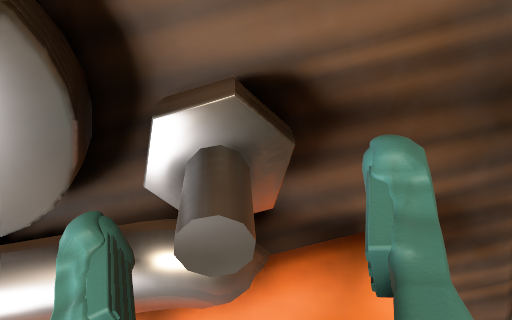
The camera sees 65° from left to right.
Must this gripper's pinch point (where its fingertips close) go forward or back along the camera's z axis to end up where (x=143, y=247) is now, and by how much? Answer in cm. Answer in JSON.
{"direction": "forward", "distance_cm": 2.8}

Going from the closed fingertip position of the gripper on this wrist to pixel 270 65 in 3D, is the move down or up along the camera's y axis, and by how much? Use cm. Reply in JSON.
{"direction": "up", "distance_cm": 4.6}

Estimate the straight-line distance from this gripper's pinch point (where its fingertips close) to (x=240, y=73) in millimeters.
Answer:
49

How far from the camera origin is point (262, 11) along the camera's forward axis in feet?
0.438

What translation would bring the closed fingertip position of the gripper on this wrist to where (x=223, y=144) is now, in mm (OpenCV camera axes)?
(-6, -18, 9)

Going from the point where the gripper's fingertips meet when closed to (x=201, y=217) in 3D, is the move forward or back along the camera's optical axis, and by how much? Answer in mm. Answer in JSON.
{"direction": "back", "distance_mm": 21}

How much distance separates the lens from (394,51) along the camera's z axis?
0.143 m

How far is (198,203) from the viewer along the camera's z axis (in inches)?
4.18

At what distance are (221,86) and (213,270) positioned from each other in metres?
0.060

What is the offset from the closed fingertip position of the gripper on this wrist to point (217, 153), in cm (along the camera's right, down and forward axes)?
(-0.8, -1.5, 0.4)

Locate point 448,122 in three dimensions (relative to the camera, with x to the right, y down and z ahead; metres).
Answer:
(0.076, -0.015, 0.160)

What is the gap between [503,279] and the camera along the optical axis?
0.210m

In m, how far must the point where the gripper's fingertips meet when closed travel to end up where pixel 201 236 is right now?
0.022

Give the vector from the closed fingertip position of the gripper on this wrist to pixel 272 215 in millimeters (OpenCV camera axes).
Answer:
(12, 12, 56)

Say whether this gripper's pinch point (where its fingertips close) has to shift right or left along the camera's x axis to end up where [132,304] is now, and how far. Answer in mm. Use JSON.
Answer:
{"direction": "left", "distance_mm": 28}

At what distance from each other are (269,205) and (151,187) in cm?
4.3

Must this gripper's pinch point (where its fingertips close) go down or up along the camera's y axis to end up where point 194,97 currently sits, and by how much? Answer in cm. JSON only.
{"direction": "up", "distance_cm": 3.3}

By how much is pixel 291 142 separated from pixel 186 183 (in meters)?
0.039

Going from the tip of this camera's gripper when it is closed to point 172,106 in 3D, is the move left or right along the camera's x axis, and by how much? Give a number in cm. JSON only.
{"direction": "left", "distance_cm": 2.3}

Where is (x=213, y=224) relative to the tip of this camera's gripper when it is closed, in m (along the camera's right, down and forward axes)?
(-0.006, 0.004, -0.020)
